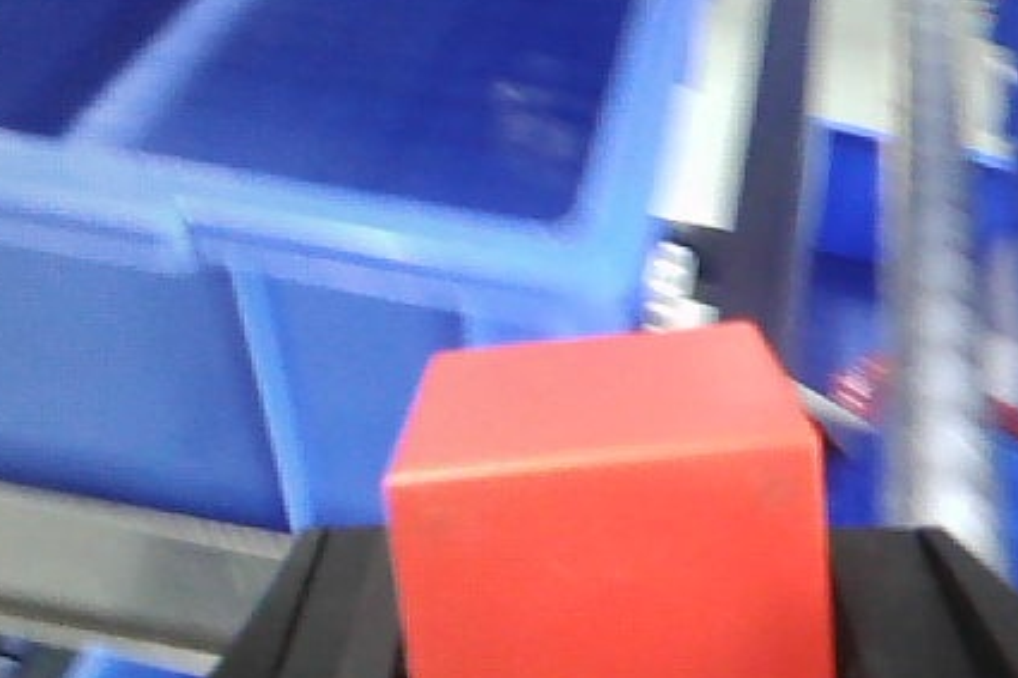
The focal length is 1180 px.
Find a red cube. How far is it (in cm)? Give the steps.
Position in the image: (607, 501)
Edge pixels: (402, 610), (827, 567)
Span in pixels = sqrt((827 - 402)^2 + (610 - 567)^2) = 427 px
True span: about 3.4 cm
Distance from the camera = focal length * true span / span in pixels = 1180 * 3.4 / 427 = 9.4 cm
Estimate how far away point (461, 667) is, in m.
0.097
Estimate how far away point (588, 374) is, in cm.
10.5
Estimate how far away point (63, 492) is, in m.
0.438
